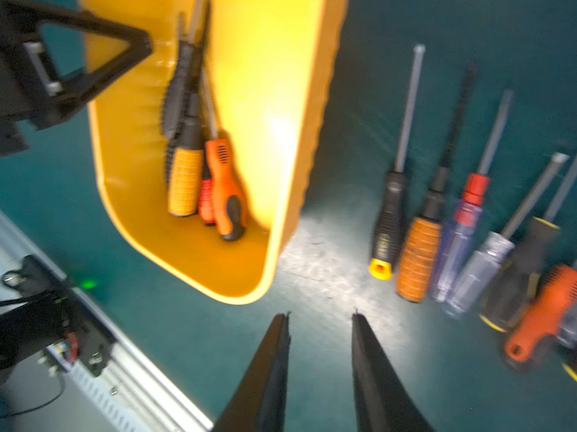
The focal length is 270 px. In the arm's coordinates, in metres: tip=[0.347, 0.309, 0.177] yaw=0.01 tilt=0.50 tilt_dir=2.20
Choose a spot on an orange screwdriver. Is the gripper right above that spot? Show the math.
Orange screwdriver: pixel (228, 198)
Going straight down, the gripper lands at: (366, 235)
Offset right in the image ≈ -0.113 m
Offset up in the image ≈ 0.032 m
Image right, in the arm's axes = (cos(yaw), sin(yaw)) = (cos(0.01), sin(0.01)) = (1.000, 0.010)
Image up, in the arm's axes = (-sin(yaw), cos(yaw)) = (-0.010, 1.000)
Move = offset right × image right + offset up × image up = -0.113 × (1.000, 0.010) + 0.032 × (-0.010, 1.000) = (-0.113, 0.031) m
New position = tip + move = (0.347, 0.309) + (-0.113, 0.031) = (0.234, 0.340) m
Distance to move = √((-0.113)² + 0.031²) = 0.117 m
Lined up (within 0.02 m)? 0.117 ≥ 0.02, so no
